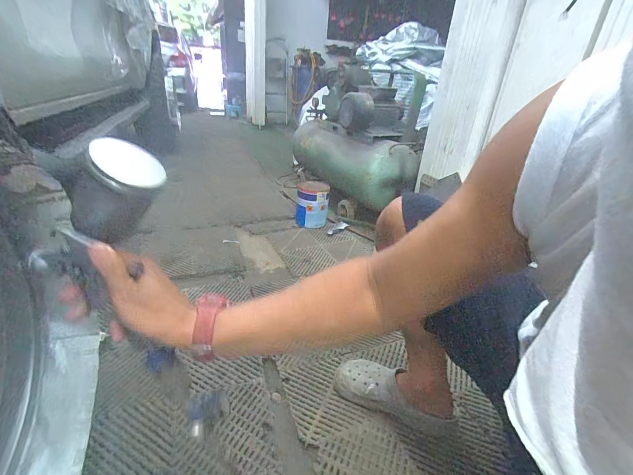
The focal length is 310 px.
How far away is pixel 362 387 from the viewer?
0.735 m

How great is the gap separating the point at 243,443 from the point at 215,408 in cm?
10.5

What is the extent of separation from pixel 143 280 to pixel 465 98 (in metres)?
1.194

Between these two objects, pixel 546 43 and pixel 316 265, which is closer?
pixel 546 43

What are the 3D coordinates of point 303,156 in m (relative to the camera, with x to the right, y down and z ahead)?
(-0.091, -0.572, 2.193)

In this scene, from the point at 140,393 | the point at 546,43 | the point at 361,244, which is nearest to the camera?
the point at 140,393

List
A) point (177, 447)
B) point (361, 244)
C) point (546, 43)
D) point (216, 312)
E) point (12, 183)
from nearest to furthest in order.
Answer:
point (216, 312)
point (12, 183)
point (177, 447)
point (546, 43)
point (361, 244)

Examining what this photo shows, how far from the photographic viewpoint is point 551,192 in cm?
21.2

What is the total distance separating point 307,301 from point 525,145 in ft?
0.873

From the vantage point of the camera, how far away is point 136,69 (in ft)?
6.957

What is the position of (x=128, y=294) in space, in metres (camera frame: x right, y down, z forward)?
(-0.200, 0.061, 0.330)

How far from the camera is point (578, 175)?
0.657 ft

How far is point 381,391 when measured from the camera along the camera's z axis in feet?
2.365

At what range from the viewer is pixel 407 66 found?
2539 mm

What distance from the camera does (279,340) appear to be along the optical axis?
366 mm

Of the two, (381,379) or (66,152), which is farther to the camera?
(66,152)

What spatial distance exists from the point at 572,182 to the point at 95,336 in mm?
715

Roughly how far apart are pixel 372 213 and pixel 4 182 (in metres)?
1.532

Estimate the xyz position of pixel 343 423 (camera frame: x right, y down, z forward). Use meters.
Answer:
(0.062, 0.426, 0.713)

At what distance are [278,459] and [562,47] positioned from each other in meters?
1.267

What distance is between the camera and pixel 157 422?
2.176 ft

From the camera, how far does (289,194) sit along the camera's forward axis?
82.54 inches

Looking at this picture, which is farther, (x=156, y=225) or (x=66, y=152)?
(x=156, y=225)
